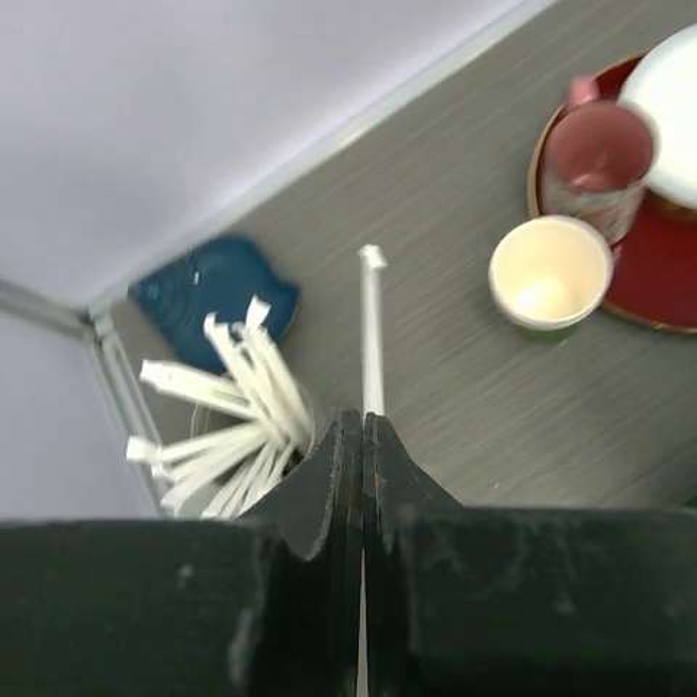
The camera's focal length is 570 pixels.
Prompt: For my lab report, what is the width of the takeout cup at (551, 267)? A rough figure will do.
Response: 9 cm

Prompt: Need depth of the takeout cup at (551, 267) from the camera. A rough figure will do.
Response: 44 cm

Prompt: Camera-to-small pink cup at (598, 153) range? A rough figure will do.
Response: 46 cm

